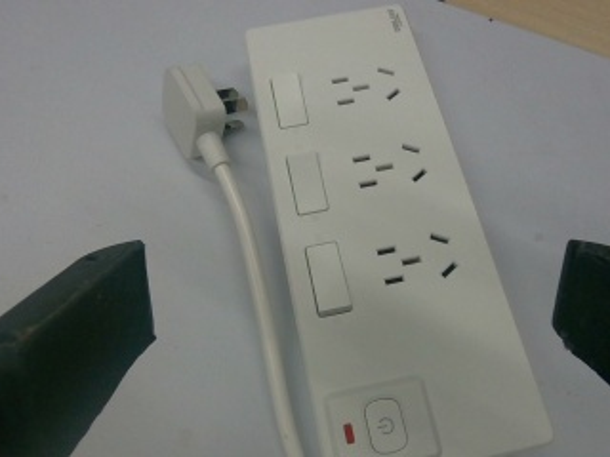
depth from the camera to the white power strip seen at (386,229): 17.5 centimeters.
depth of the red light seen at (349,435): 14.8 centimeters.
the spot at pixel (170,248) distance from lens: 20.1 centimeters.
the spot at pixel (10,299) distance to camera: 19.4 centimeters.
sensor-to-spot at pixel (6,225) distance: 20.7 centimeters.
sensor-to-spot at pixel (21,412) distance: 5.9 centimeters.
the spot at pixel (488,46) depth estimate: 23.5 centimeters.
